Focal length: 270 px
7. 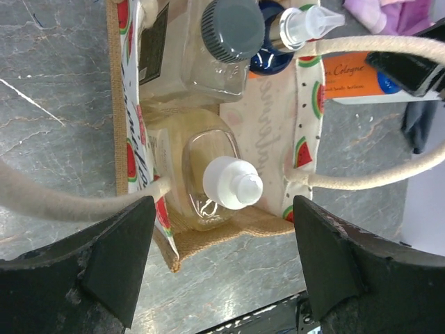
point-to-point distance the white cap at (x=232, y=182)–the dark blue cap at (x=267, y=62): 108 mm.
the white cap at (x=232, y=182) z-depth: 155 mm.
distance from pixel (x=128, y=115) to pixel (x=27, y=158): 118 mm.
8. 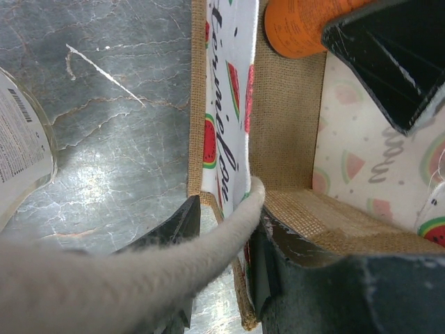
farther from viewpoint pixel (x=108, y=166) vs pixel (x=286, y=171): Pixel (x=286, y=171).
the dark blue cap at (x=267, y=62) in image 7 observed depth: 209 mm.
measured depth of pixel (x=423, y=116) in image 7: 583 mm.
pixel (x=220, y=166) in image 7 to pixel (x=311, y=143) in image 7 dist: 110 mm.
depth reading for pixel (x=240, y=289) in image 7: 418 mm.
